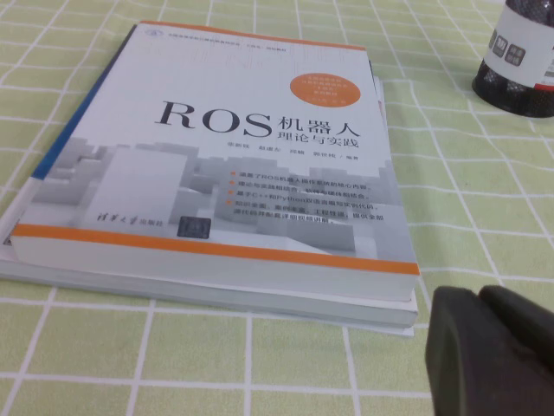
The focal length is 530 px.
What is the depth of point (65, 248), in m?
0.26
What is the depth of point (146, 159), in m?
0.30
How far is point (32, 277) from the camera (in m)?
0.27
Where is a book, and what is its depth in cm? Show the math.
Location: (252, 147)
Opposite edges: (53, 145), (399, 193)
Size in pixels = sqrt((399 - 53)^2 + (193 - 145)^2) = 349 px
True size: about 20.9 cm
Depth = focal length * true size / size in pixels = 530 * 20.9 / 349 = 31.7 cm
